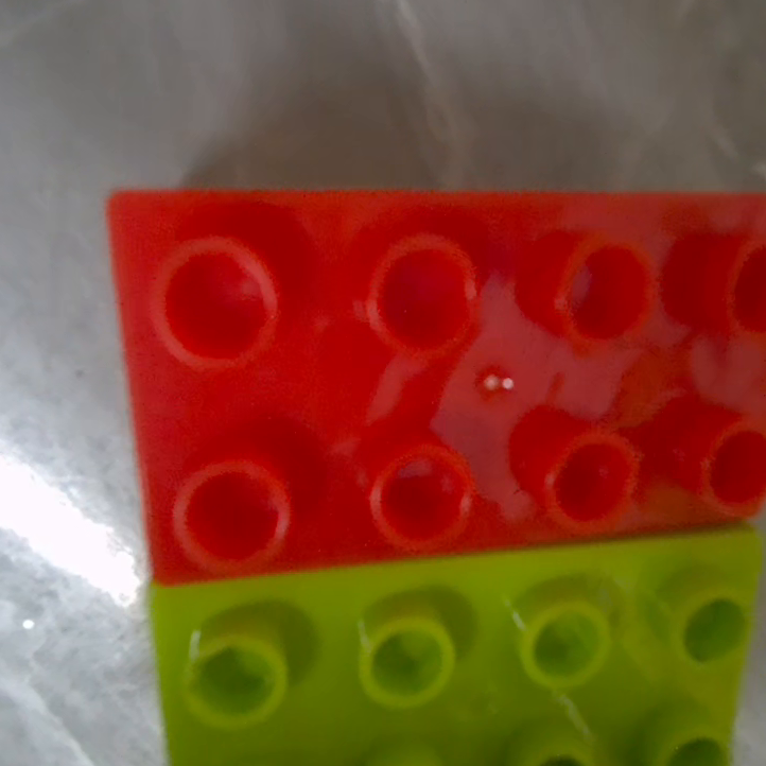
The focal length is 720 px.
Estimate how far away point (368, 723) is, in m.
0.074
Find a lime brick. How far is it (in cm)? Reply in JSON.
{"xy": [402, 702], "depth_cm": 7.0}
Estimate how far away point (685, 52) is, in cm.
9.7
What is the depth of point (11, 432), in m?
0.098
